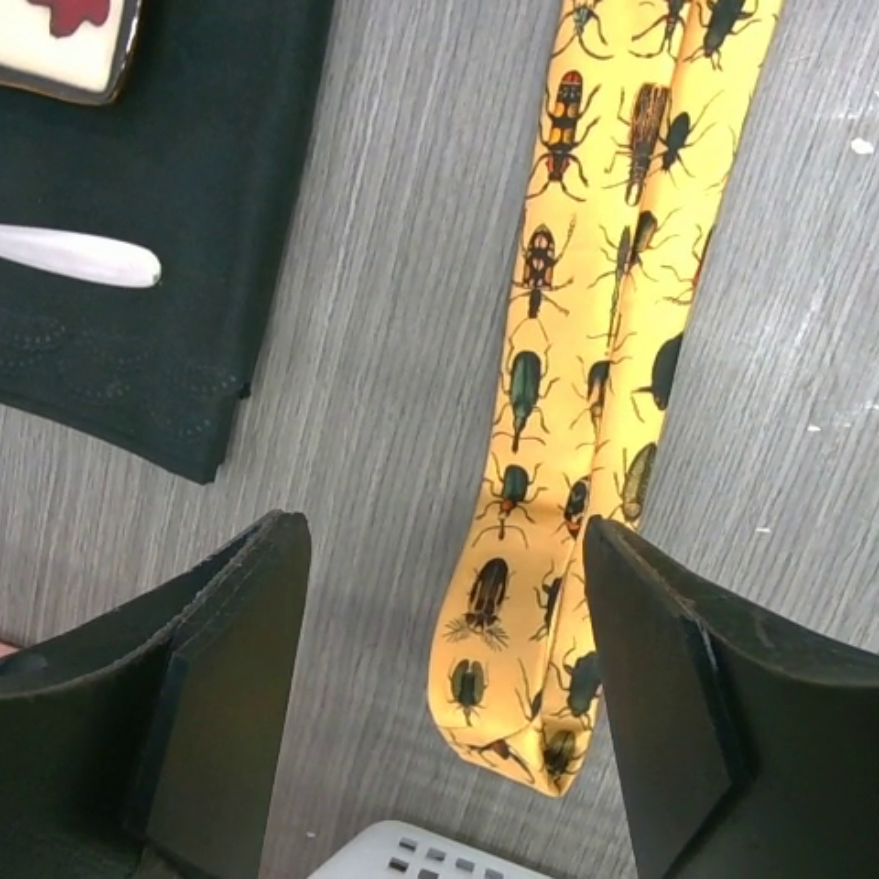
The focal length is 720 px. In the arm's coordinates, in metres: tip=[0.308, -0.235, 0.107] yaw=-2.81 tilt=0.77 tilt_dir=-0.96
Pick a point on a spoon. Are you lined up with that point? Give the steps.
Spoon: pixel (39, 248)
Spot straight below the gripper: (506, 470)
Gap right in the picture ≈ -0.169 m
Gap up in the picture ≈ 0.070 m
Picture right, in the arm's axes = (cos(yaw), sin(yaw)) = (cos(-2.81), sin(-2.81)) = (-0.946, -0.326)
Picture up, in the arm's axes = (-sin(yaw), cos(yaw)) = (0.326, -0.946)
Move = gap right × picture right + gap up × picture up = -0.169 × (-0.946, -0.326) + 0.070 × (0.326, -0.946) = (0.183, -0.011) m
Goal = tip + move = (0.308, -0.235) + (0.183, -0.011) = (0.491, -0.246) m
Length of the move = √(0.183² + (-0.011)²) = 0.183 m
Lined up (within 0.02 m)? 0.183 ≥ 0.02, so no
